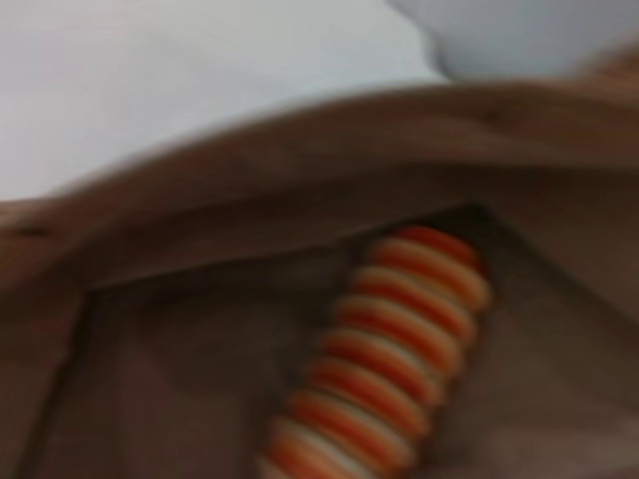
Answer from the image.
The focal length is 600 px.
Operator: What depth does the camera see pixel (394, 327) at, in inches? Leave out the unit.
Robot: 10
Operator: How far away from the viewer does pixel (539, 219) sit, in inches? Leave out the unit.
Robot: 11
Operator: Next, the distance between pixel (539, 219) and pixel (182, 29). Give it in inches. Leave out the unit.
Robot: 13
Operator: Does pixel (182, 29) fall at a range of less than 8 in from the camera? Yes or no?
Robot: no
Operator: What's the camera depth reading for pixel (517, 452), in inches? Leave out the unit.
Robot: 10
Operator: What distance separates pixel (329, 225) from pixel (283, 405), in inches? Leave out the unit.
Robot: 4
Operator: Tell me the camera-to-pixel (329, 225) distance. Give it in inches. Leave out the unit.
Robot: 13
